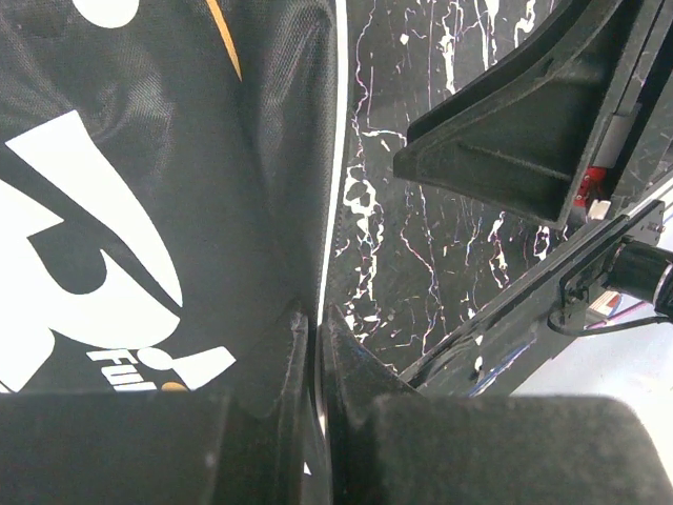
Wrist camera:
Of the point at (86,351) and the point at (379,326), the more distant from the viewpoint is the point at (379,326).
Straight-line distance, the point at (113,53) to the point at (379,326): 257mm.
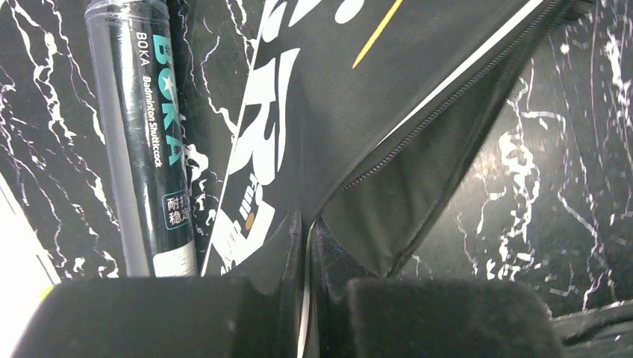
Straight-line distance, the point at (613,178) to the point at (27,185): 619mm.
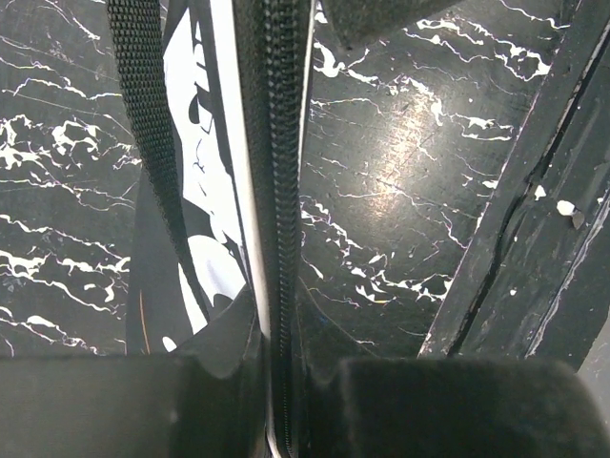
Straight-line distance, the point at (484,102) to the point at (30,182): 415mm.
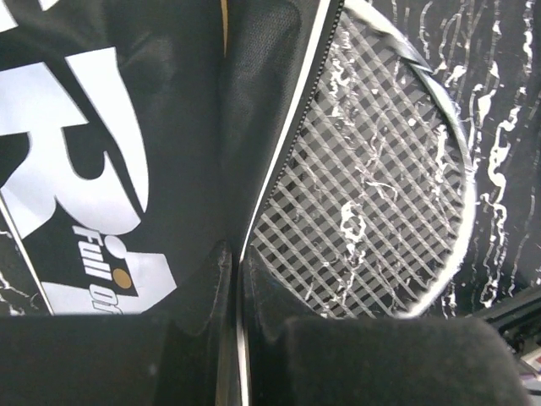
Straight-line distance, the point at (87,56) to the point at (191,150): 80mm.
